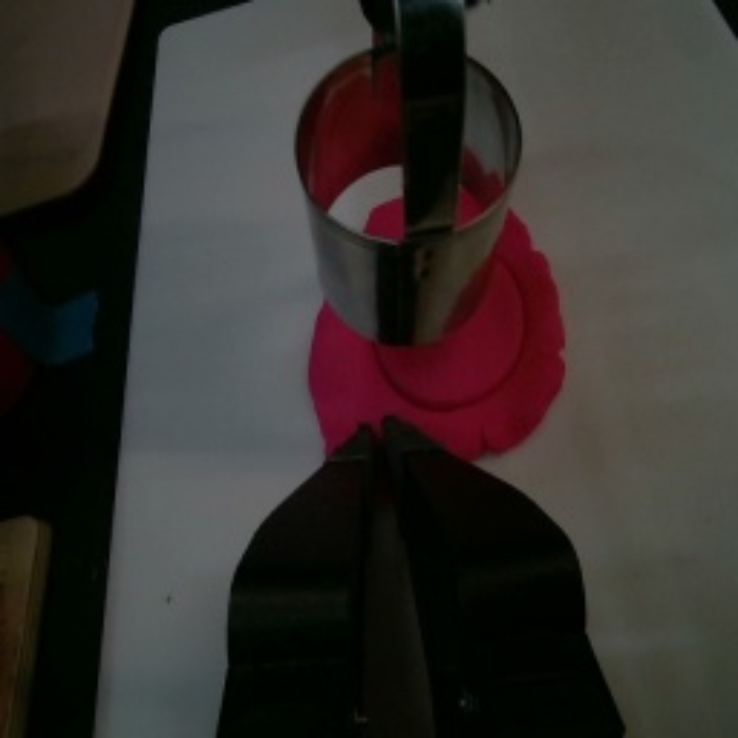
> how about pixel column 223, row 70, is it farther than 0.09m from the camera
yes
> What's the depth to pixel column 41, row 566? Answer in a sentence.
The distance from the camera to pixel column 41, row 566 is 0.146m.
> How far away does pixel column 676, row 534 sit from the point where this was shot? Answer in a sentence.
The picture puts pixel column 676, row 534 at a depth of 0.128m.
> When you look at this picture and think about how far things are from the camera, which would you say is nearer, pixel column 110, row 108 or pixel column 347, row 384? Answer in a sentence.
Looking at pixel column 110, row 108 and pixel column 347, row 384, what sits nearer the lens is pixel column 347, row 384.
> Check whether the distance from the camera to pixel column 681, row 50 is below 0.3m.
yes
